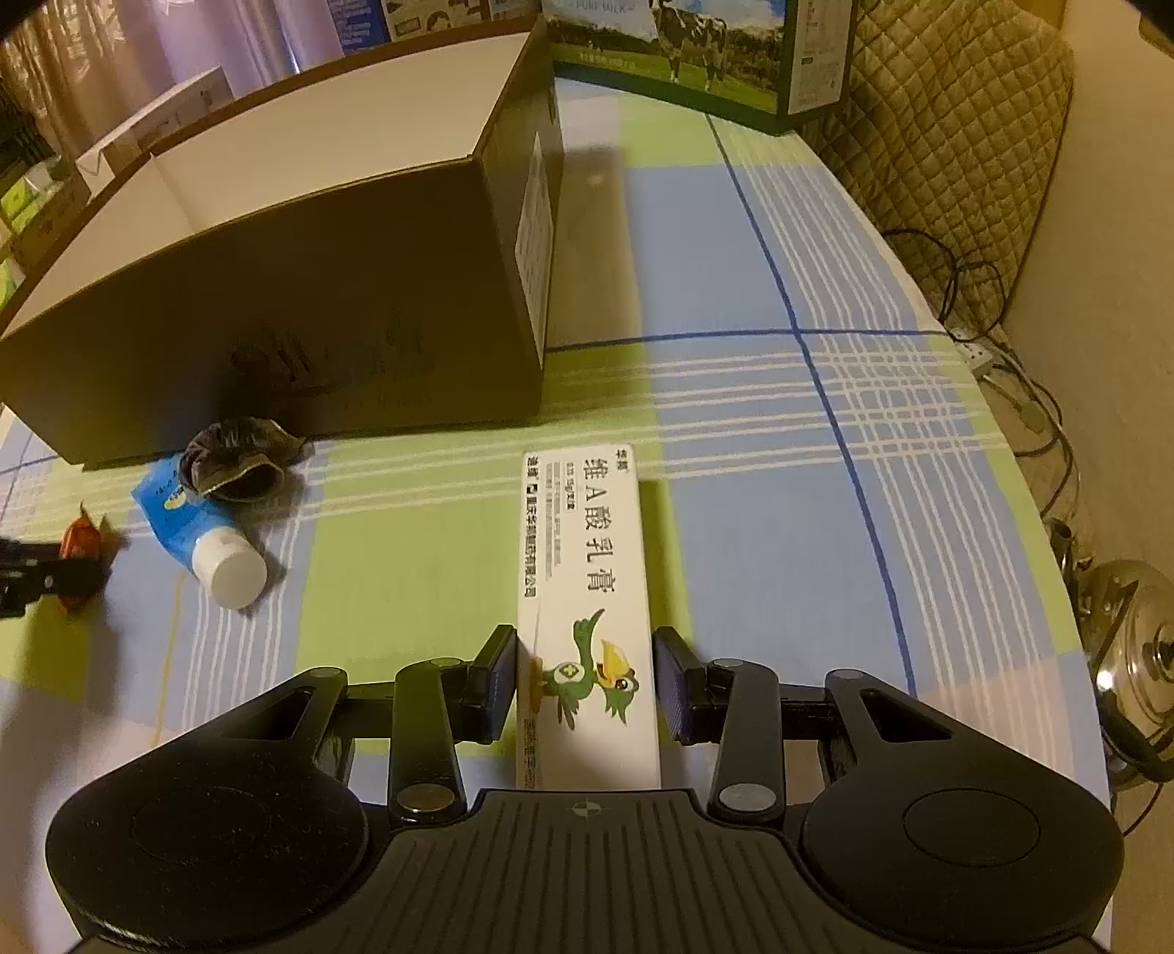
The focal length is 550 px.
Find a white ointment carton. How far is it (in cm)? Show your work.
Position in the image: (587, 601)
Endpoints: (517, 620), (649, 616)
Apparent size = sqrt((649 - 517)^2 + (620 - 616)^2) = 132 px
Physical size ≈ 3.4 cm
Depth = focal length * physical size / apparent size = 550 * 3.4 / 132 = 14.2 cm
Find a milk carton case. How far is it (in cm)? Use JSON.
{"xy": [698, 52], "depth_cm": 32.3}
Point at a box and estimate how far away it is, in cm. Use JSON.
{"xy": [293, 293], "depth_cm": 15.8}
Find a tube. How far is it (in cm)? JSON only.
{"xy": [197, 529], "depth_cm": 19.1}
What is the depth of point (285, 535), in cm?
21.4
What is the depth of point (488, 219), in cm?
14.1
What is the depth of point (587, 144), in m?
0.35
